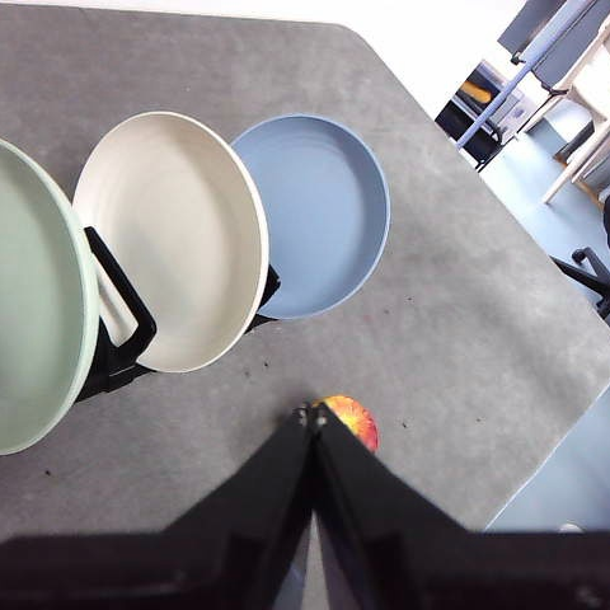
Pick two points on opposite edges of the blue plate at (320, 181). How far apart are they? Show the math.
Physical span: about 18.8 cm
Opposite edges: (302, 114), (332, 306)
Apparent span = sqrt((332 - 302)^2 + (306 - 114)^2) = 194 px
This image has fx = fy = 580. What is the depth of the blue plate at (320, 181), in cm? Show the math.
Depth = focal length * physical span / apparent span = 580 * 18.8 / 194 = 56.2 cm
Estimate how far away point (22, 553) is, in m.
0.056
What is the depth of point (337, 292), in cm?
54.9
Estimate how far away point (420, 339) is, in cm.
70.4
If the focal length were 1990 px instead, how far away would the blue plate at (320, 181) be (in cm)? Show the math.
Depth = focal length * physical span / apparent span = 1990 * 18.8 / 194 = 192.8 cm
